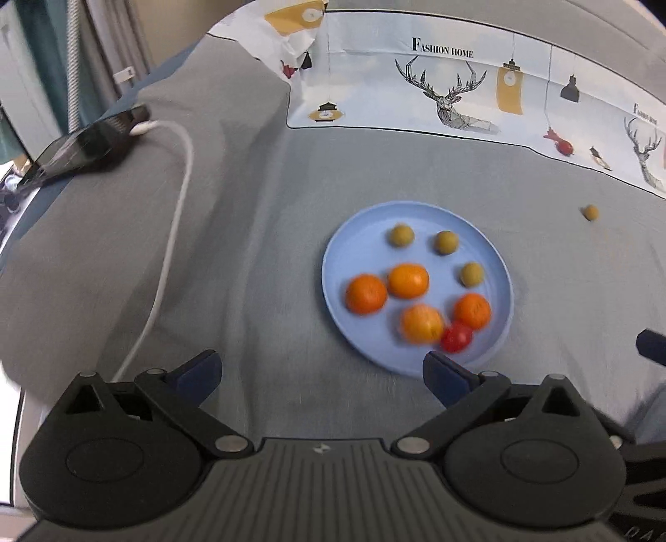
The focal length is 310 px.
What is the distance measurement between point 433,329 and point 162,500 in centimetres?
23.7

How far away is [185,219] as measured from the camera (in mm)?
202

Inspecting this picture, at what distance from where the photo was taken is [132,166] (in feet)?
0.606

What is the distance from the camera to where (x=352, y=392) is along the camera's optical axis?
9.61 inches

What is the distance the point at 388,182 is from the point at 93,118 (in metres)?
0.691

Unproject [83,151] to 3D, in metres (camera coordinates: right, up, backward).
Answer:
(-0.191, 0.100, -0.173)

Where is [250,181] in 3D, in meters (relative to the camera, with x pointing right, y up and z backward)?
(-0.083, 0.106, -0.322)

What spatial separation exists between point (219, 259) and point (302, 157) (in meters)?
0.222

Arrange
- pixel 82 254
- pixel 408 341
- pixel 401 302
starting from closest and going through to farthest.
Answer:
pixel 82 254 < pixel 408 341 < pixel 401 302

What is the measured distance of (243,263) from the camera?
1.033 ft

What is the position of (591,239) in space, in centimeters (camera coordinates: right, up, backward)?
(39.2, 5.8, -32.9)

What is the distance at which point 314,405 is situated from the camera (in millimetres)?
240

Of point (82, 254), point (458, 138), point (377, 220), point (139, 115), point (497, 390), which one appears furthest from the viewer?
point (458, 138)

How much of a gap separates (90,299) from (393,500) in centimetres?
17.7

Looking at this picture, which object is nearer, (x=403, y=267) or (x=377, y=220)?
(x=403, y=267)

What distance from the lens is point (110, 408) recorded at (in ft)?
0.207

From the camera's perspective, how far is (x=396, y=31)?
0.424 meters

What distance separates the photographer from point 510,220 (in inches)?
13.65

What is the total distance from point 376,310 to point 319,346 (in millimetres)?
59

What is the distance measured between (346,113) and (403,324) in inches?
15.53

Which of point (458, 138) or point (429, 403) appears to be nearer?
point (429, 403)

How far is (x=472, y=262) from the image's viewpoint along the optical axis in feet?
0.950

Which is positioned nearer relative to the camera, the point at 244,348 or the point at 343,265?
the point at 244,348
